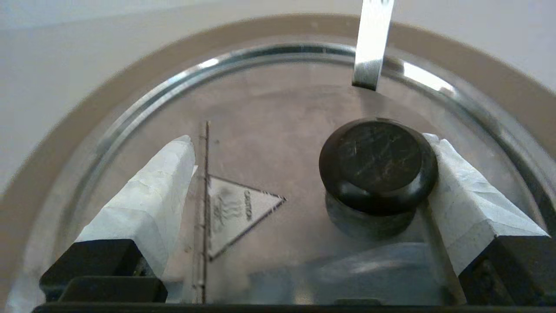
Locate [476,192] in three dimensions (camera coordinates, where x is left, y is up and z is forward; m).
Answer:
(-0.070, -0.011, 0.099)

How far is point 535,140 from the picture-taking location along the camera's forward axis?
0.148 meters

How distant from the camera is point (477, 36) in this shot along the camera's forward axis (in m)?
0.200

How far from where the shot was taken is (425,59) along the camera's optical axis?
0.623ft

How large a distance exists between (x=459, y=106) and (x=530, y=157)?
0.151 ft

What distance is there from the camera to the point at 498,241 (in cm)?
8.2

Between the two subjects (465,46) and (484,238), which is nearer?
(484,238)

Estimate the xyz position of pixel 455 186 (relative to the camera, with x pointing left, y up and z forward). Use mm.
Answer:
(-67, -10, 105)

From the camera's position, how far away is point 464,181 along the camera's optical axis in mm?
104

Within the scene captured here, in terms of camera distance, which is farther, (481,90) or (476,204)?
(481,90)

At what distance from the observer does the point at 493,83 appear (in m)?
0.175

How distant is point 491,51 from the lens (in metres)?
0.190

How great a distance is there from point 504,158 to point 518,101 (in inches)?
1.64

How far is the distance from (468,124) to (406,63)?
0.177 feet

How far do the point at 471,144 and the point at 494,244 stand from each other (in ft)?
0.307

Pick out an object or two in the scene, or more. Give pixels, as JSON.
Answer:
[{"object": "ladle handle", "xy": [371, 43]}, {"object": "lid", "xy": [269, 108]}, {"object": "black knob", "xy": [378, 157]}]

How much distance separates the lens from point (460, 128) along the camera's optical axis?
164mm
